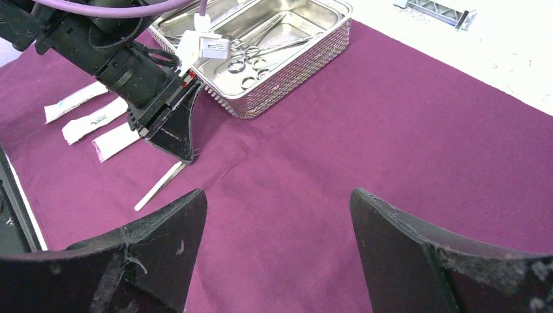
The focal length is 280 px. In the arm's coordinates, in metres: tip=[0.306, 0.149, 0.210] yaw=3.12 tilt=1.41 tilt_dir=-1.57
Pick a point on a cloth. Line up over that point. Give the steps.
Cloth: pixel (392, 126)
Spot straight below the gripper: (303, 265)
Offset right in the picture: about 0.133 m
Offset up in the picture: about 0.181 m
Picture right, in the arm's axes = (cos(yaw), sin(yaw)) = (cos(3.12), sin(3.12)) = (-1.000, 0.022)
Picture up, in the arm's axes = (-sin(yaw), cos(yaw)) = (-0.022, -1.000)
Move = offset right * picture right + offset up * picture up = 0.133 * (-1.000, 0.022) + 0.181 * (-0.022, -1.000) = (-0.137, -0.178) m
New position = tip + move = (0.306, 0.149) + (-0.137, -0.178) = (0.169, -0.029) m
Distance to move = sqrt((-0.137)^2 + (-0.178)^2) = 0.225 m
Lined up before the move (within 0.02 m)? 0.225 >= 0.02, so no
